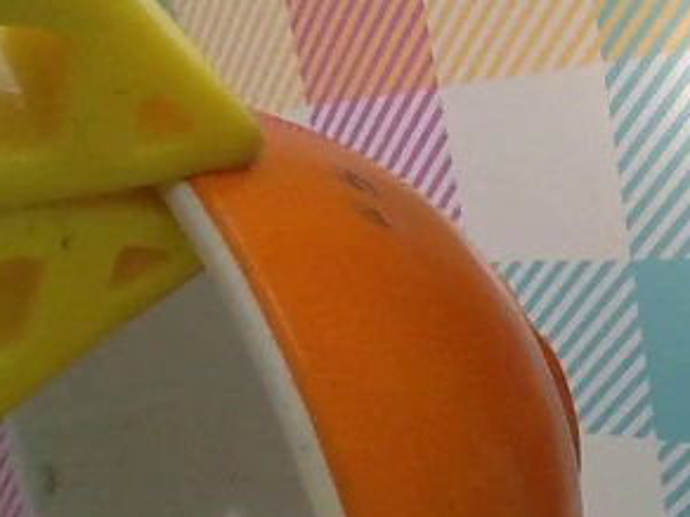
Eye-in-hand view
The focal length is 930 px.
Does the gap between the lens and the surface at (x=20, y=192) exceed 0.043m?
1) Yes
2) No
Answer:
1)
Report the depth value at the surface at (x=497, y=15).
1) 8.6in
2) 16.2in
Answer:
2)
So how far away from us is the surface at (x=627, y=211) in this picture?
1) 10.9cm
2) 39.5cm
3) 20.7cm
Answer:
2)
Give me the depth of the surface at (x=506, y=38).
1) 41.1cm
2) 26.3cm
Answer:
1)
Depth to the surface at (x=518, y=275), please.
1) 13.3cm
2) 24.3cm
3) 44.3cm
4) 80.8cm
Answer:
3)
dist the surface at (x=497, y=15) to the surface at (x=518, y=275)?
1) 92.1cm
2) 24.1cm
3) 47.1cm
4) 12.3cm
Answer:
4)
